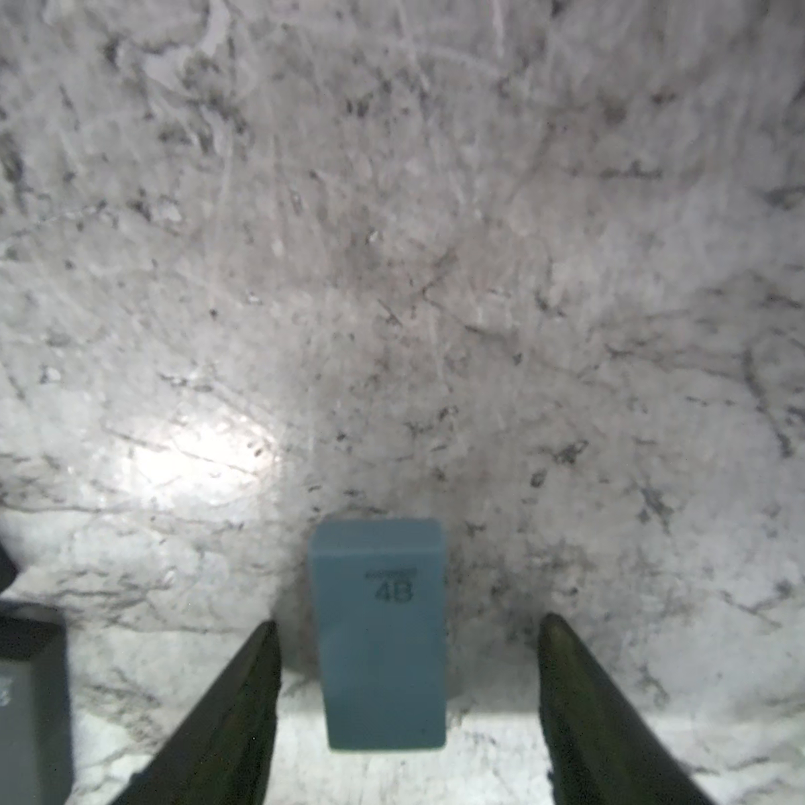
range to the blue eraser (mm): 85
sideways and up-down fingertip shift to the blue eraser (mm): 7 to the left; 12 up
